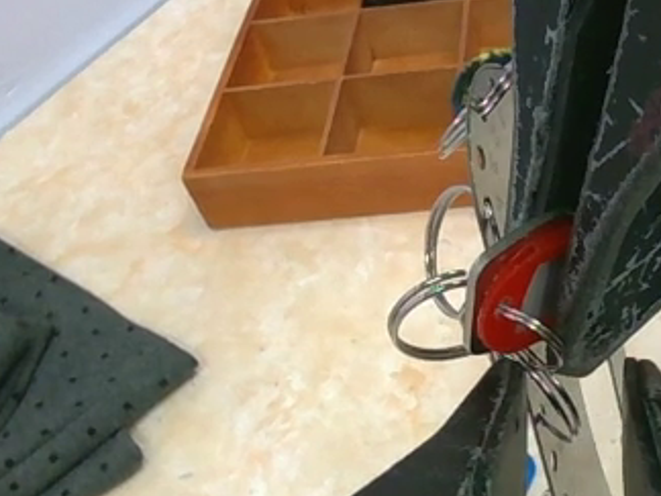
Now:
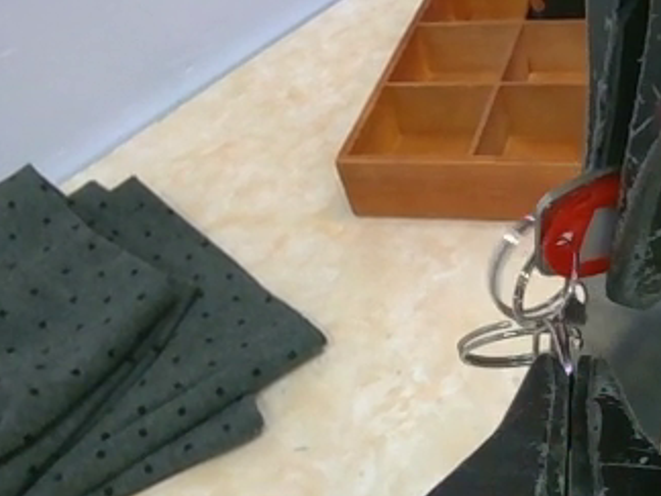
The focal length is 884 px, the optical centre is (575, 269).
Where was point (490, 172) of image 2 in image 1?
[344, 170]
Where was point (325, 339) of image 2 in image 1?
[196, 361]
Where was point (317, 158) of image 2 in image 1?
[163, 173]
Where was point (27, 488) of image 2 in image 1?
out of view
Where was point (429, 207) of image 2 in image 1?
[286, 211]
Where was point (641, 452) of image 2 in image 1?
on the gripper
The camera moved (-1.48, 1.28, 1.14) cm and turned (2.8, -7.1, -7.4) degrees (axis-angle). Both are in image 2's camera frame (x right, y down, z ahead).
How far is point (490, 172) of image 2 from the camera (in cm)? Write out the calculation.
Match in image 1: (344, 170)
Lens distortion: small
Without the rotation = (344, 170) rotated by (-2.8, 7.1, 7.4) degrees = (470, 194)
Parallax in y = 194 - 172 = 22 px
Pixels from centre = 194 - 269 = -75 px
Depth = (focal length × move down - pixels from centre × move ahead) / parallax = (884 × 1.28 - (-75) × 1.14) / 22 = (1131.52 - (-85.5)) / 22 = 1217.02 / 22 = 55.3 cm
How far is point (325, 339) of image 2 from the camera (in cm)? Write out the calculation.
Match in image 1: (196, 361)
Lens distortion: small
Without the rotation = (196, 361) rotated by (-2.8, 7.1, 7.4) degrees = (307, 359)
Parallax in y = 359 - 339 = 20 px
Pixels from centre = 359 - 269 = 90 px
Depth = (focal length × move down - pixels from centre × move ahead) / parallax = (884 × 1.28 - 90 × 1.14) / 20 = (1131.52 - 102.6) / 20 = 1028.92 / 20 = 51.4 cm
